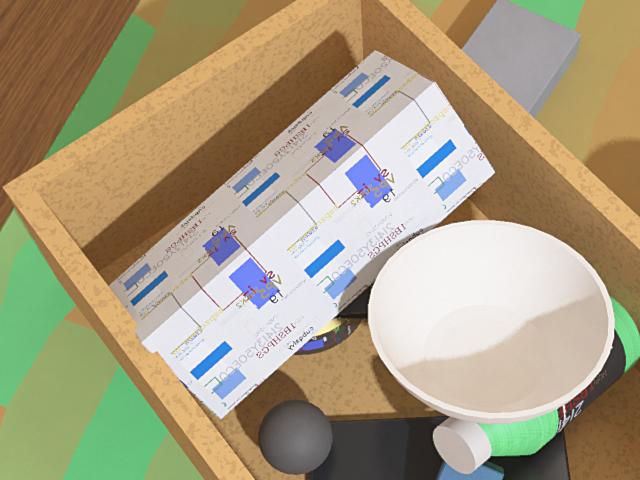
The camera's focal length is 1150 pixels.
<question>Tell me the distance from the viewpoint to the ball located at (295, 437).</question>
<answer>Estimated at 64 cm.</answer>
<question>Between pixel (600, 337) and the ball located at (295, 437), what's the distance?</question>
<answer>Best guess: 18 cm.</answer>
<question>What's the camera depth reading for pixel (110, 143)?</question>
<answer>About 66 cm from the camera.</answer>
<question>Give the depth of the bowl located at (491, 321) relative to the camera.</question>
<answer>It's roughly 63 cm from the lens.</answer>
